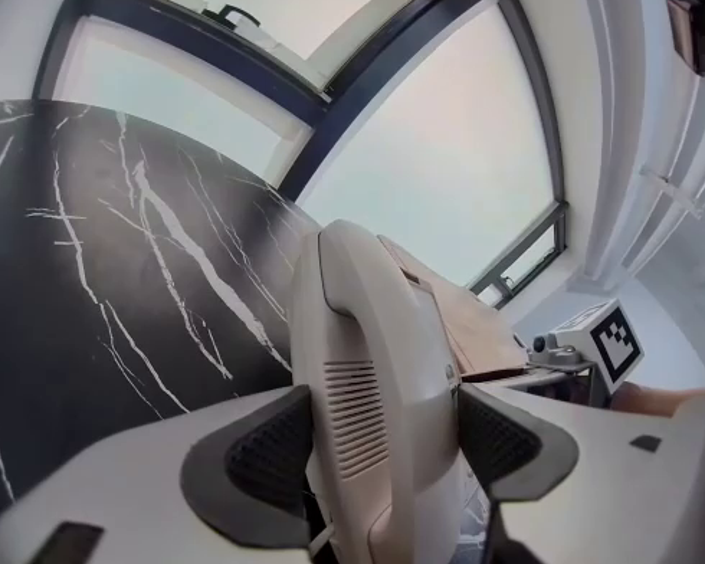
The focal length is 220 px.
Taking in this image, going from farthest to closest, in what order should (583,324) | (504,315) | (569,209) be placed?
(504,315)
(569,209)
(583,324)

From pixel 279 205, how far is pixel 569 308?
3744 millimetres

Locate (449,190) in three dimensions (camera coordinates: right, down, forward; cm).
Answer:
(47.9, -46.7, 97.3)

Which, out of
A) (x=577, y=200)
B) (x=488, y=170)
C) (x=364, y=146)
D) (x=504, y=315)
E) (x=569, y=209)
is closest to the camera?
(x=364, y=146)

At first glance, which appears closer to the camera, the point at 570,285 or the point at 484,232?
the point at 484,232

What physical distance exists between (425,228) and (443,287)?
0.595 metres

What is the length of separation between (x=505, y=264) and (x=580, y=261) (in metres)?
1.191

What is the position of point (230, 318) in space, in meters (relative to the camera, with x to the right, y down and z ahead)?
(-0.092, 0.027, 0.157)

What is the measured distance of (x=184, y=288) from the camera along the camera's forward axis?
5.77 inches

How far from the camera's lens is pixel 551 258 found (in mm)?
1771

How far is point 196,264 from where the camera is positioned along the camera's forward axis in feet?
0.553

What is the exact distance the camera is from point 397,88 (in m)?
0.600

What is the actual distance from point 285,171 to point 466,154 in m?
0.811

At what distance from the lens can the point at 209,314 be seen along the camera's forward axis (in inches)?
5.78

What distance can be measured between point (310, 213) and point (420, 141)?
0.545 m

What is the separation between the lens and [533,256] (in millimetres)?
1723

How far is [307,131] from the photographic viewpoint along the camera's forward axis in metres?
0.601

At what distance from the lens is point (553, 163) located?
37.12 inches

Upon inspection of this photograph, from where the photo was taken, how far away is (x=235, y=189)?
30.0 cm

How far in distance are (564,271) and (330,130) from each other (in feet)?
8.630

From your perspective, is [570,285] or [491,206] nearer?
[491,206]

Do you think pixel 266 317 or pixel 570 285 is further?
pixel 570 285

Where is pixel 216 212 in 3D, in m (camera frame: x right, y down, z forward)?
(-0.160, -0.080, 0.233)
